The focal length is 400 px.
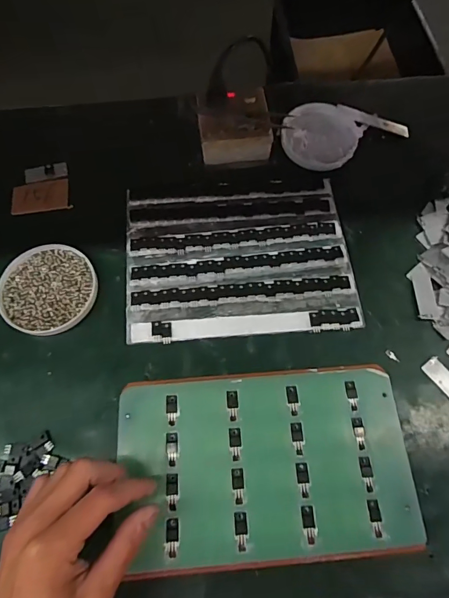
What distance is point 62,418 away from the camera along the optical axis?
39.4 cm

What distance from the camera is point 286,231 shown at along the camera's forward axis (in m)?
0.451

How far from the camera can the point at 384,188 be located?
0.482 metres

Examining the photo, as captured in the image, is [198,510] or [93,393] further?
[93,393]

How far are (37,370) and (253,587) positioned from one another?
0.907 feet

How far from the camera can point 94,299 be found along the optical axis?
0.433 m

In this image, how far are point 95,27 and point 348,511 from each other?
218.5cm

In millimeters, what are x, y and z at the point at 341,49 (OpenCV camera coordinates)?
(384, -817, 1211)

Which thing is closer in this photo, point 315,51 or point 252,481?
point 252,481

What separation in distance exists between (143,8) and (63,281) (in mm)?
1958

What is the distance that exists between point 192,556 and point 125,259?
286mm

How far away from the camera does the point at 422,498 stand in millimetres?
366

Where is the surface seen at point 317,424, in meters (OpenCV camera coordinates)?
(0.084, 0.111, 0.364)

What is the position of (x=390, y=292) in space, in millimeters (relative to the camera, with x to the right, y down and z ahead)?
(184, -8, 434)

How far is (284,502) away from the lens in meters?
0.344

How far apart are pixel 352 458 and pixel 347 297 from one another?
15.9 cm

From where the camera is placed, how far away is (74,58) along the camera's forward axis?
1641 mm

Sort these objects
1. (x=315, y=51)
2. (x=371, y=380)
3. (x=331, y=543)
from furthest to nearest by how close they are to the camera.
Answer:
(x=315, y=51)
(x=371, y=380)
(x=331, y=543)

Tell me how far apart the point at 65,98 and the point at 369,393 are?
70.84 inches

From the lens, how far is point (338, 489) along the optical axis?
0.346 metres

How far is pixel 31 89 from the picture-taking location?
157.2cm

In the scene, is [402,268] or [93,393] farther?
[402,268]

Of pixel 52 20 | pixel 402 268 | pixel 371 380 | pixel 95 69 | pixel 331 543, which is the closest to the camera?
pixel 331 543
